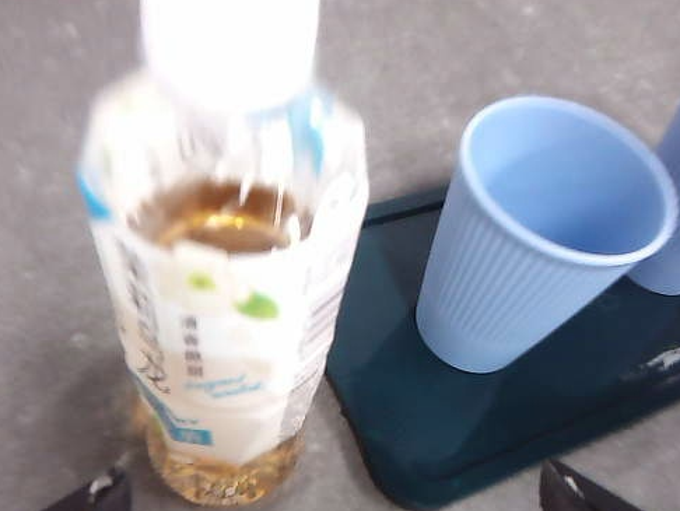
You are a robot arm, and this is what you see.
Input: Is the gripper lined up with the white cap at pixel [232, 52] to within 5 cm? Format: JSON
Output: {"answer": false}
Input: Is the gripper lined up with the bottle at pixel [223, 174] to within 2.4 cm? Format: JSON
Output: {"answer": false}
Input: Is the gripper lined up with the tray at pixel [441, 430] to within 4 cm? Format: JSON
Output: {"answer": false}
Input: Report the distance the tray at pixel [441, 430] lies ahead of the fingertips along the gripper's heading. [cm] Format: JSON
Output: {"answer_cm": 15.7}
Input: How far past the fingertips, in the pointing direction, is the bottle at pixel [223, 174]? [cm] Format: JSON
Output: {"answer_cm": 2.1}
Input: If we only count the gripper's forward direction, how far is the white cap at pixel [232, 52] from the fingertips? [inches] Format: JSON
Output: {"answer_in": 0.3}
